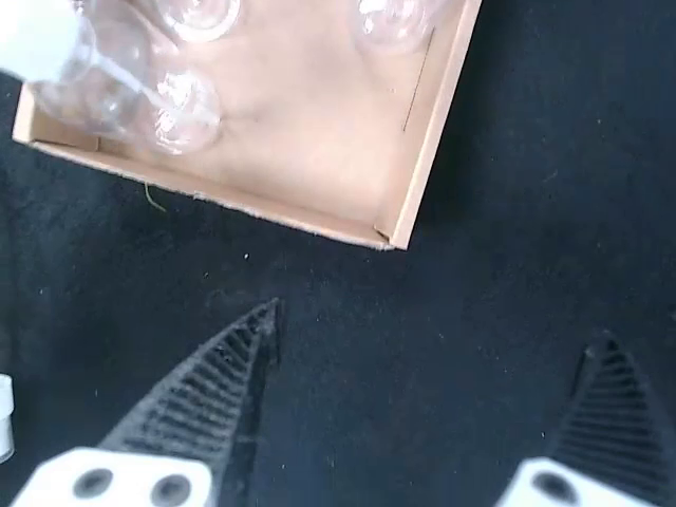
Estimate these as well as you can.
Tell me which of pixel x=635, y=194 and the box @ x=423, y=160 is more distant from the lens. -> pixel x=635, y=194
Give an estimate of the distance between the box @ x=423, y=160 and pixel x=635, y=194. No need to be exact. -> 13 centimeters
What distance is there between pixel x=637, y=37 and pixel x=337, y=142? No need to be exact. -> 15 centimeters
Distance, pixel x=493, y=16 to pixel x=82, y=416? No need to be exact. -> 29 centimeters
